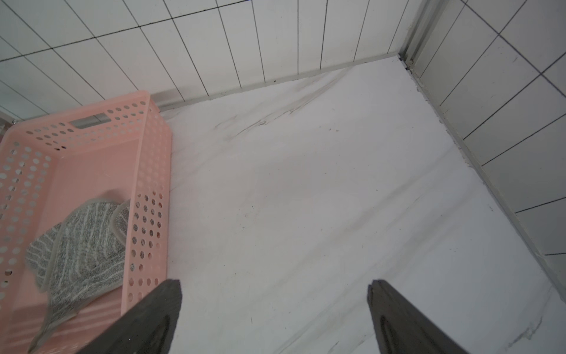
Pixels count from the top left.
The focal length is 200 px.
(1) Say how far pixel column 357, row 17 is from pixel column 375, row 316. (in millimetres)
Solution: 449 millimetres.
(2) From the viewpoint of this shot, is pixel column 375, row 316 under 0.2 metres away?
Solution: Yes.
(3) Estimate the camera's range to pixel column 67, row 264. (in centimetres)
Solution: 29.3 centimetres.
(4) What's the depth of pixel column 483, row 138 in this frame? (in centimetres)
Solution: 33.8 centimetres.
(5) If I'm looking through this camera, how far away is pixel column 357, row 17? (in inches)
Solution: 14.5 inches.
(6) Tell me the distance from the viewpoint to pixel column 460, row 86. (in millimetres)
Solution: 360 millimetres.
